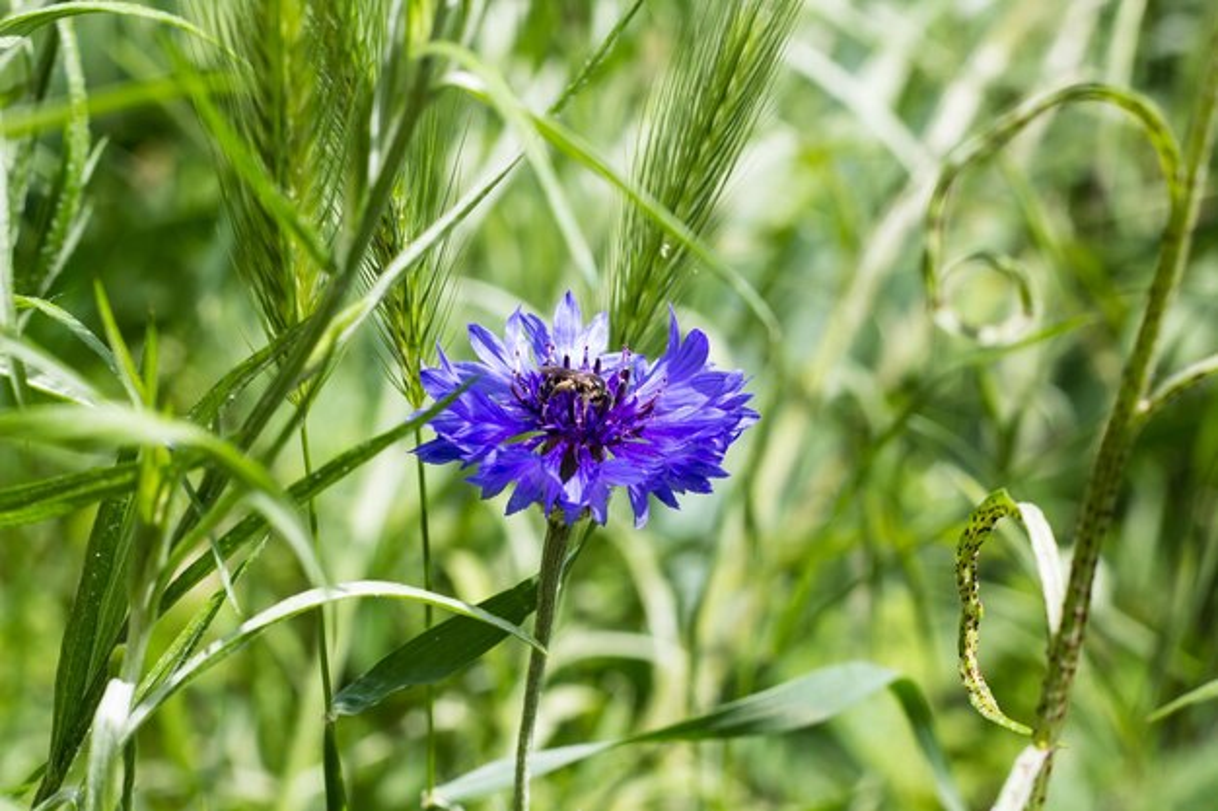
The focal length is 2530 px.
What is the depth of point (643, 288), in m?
0.348
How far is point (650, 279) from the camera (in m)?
0.347
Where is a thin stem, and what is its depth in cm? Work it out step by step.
Location: (427, 607)
Edges: (419, 428), (430, 794)
Apparent span = √((430 - 419)² + (794 - 428)²) = 366 px
Physical span ≈ 5.1 cm
Depth = focal length × physical span / apparent span = 2530 × 5.1 / 366 = 35.3 cm
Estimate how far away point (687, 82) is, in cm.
35.2
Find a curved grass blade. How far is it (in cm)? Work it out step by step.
Location: (292, 611)
Edges: (133, 708), (526, 631)
Apparent span = √((526 - 133)² + (708 - 631)²) = 400 px
Physical span ≈ 5.1 cm
Depth = focal length × physical span / apparent span = 2530 × 5.1 / 400 = 32.3 cm
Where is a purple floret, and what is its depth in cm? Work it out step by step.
Location: (584, 417)
Edges: (429, 393), (755, 421)
Apparent span = √((755 - 429)² + (421 - 393)²) = 327 px
Physical span ≈ 4.6 cm
Depth = focal length × physical span / apparent span = 2530 × 4.6 / 327 = 35.6 cm
